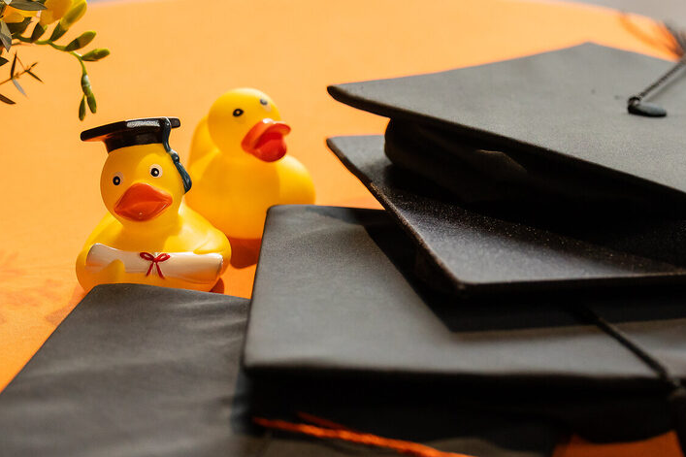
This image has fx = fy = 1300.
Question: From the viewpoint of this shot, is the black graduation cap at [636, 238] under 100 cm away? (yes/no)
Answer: yes

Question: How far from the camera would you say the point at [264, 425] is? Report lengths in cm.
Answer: 55.9 cm

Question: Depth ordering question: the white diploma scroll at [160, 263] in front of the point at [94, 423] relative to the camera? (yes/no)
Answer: no

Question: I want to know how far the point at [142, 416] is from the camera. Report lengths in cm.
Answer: 56.3 cm

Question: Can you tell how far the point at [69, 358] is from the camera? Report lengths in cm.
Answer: 59.6 cm

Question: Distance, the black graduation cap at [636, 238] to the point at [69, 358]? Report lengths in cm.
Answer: 27.6 cm

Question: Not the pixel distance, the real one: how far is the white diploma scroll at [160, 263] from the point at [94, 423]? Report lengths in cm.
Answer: 13.0 cm

